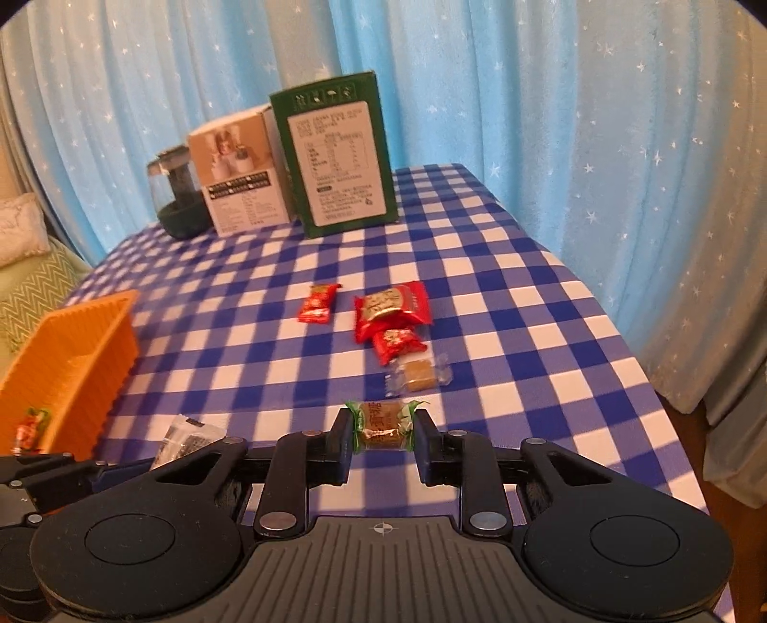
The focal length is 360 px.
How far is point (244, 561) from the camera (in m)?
0.046
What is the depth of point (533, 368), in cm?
25.5
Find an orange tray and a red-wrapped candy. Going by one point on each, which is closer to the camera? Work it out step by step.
Orange tray: pixel (84, 386), depth ~ 23.1 cm
Red-wrapped candy: pixel (315, 310), depth ~ 33.5 cm
Comparison: 23.1 < 33.5
Closer to the camera: orange tray
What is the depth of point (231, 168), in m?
0.463
